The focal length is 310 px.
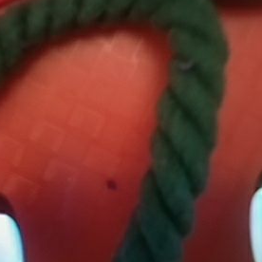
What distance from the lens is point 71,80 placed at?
0.271ft

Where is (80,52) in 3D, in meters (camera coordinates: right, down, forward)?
(-0.014, -0.021, 0.082)

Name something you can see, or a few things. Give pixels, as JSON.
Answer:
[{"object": "rope", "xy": [185, 106]}]

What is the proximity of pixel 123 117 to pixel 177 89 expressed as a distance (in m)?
0.026

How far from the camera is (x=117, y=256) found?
0.065m

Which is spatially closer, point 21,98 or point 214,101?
point 214,101

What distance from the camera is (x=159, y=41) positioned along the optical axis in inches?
3.23

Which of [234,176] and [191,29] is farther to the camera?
[234,176]

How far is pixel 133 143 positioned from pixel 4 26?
4.3 cm

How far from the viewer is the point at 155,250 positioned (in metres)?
0.061

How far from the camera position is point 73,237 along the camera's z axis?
0.280 ft

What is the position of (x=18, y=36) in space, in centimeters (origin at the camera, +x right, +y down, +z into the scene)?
(-2.7, -2.2, 7.2)

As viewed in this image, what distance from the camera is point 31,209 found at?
8.5cm

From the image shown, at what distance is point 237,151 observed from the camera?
0.277 feet

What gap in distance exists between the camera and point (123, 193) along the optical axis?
0.085 m

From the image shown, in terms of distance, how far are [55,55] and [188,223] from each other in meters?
0.053

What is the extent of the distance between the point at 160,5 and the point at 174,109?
0.024 m
